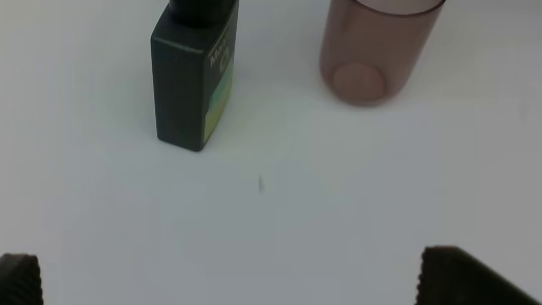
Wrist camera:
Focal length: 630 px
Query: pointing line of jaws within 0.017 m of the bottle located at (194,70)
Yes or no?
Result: no
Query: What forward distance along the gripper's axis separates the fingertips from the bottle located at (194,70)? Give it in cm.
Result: about 23.0 cm
